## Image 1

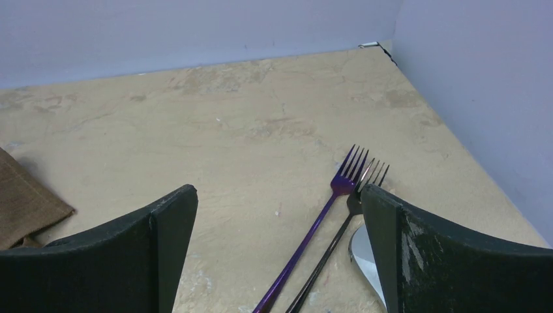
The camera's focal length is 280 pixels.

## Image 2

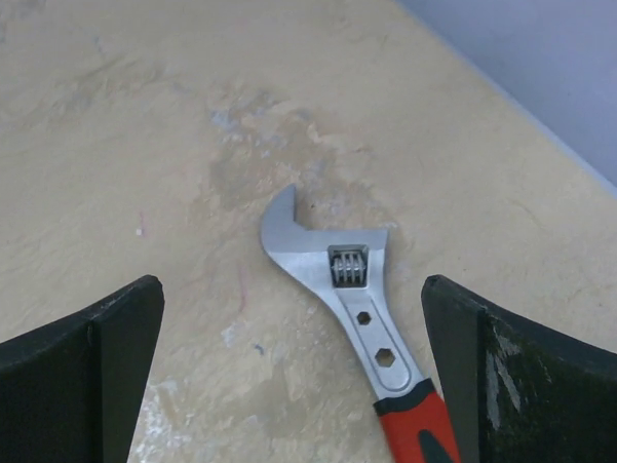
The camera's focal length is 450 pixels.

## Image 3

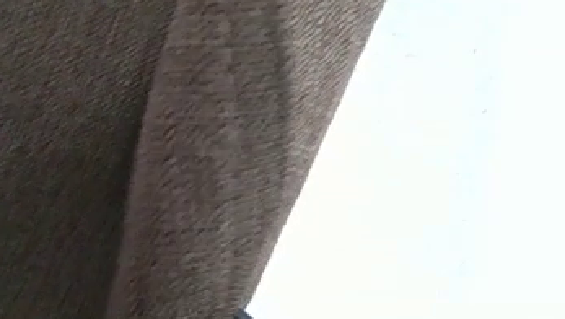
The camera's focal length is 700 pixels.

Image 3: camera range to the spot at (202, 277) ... 13 centimetres
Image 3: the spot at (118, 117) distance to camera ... 14 centimetres
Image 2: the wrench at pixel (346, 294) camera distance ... 23 centimetres
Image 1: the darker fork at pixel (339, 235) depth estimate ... 26 centimetres
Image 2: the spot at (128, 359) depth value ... 12 centimetres
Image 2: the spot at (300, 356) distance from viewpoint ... 22 centimetres
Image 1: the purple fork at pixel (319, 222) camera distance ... 27 centimetres
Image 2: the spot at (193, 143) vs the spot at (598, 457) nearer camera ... the spot at (598, 457)
